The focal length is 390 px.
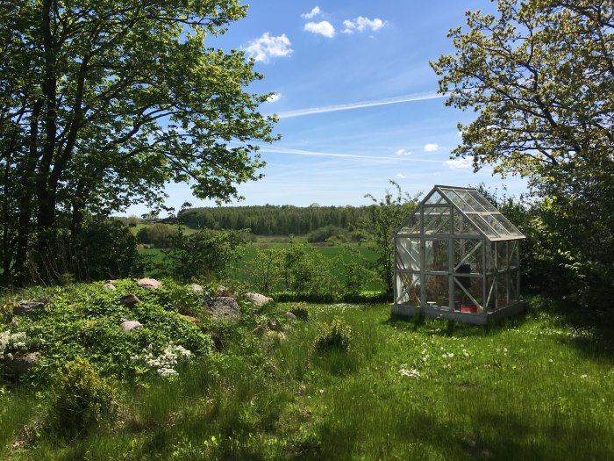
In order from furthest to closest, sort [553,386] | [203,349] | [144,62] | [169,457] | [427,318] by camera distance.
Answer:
[144,62]
[427,318]
[203,349]
[553,386]
[169,457]

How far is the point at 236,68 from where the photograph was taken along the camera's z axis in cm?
1719

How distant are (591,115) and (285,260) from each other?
43.6 ft

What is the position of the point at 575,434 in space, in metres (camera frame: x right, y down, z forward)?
(2.91, 2.20, 4.22)

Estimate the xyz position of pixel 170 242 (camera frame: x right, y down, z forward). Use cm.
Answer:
(-539, 49, 1544)

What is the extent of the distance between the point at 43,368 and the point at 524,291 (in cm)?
1453

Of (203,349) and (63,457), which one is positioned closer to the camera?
(63,457)

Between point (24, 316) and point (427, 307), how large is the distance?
9871mm

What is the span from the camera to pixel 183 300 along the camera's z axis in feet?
28.3

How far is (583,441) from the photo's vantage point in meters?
4.07

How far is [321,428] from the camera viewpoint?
14.7 ft

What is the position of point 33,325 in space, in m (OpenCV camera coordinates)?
(-4.80, 1.67, 6.86)

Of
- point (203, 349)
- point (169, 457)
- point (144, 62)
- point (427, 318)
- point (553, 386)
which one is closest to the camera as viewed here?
point (169, 457)

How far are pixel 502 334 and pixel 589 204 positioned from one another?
4057 mm

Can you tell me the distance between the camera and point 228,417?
15.1 ft

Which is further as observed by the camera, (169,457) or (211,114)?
(211,114)

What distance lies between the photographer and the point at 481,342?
850 centimetres

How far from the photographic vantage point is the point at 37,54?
12078 mm

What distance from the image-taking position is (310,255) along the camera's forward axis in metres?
19.5

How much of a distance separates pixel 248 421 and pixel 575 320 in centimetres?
914

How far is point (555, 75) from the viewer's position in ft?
45.4

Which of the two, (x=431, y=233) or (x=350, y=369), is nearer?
(x=350, y=369)

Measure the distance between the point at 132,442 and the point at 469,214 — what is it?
10201 mm
